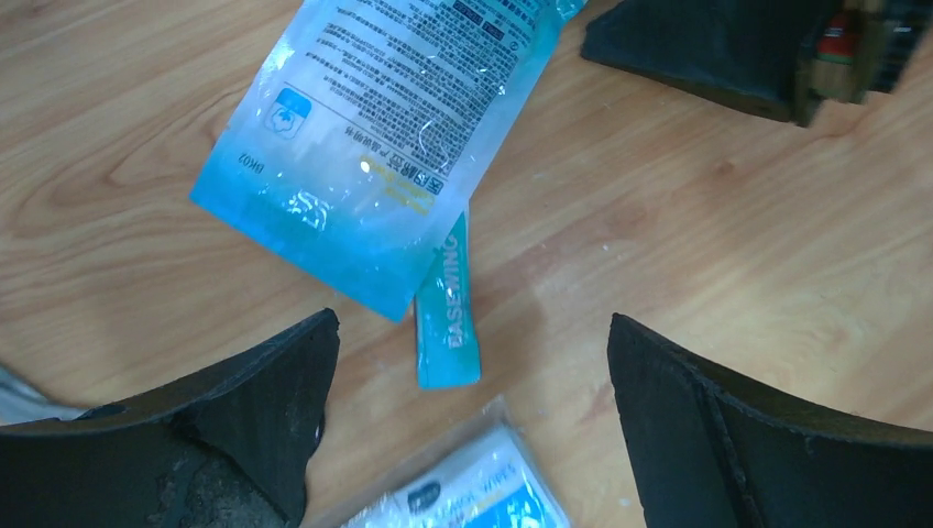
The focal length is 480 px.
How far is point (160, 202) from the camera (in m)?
0.180
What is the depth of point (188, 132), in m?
0.182
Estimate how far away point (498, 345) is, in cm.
19.3
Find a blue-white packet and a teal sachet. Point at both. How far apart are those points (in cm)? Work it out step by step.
Blue-white packet: at (374, 143), depth ≈ 17.9 cm
Teal sachet: at (448, 330), depth ≈ 18.6 cm
Difference in the image plane ≈ 7.6 cm
Depth difference = 18.6 − 17.9 = 0.7 cm
Straight-line distance = √(difference in the image plane² + depth difference²) = √(7.6² + 0.7²) = 7.6 cm
